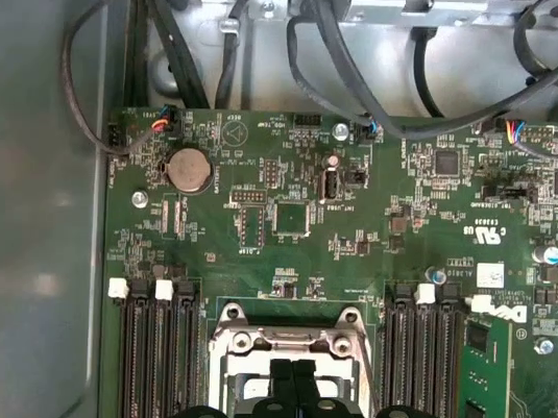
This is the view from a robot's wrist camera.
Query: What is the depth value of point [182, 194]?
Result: Around 19.6 centimetres
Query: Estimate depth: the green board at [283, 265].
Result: Around 19.6 centimetres
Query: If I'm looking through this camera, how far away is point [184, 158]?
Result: Around 19.1 centimetres
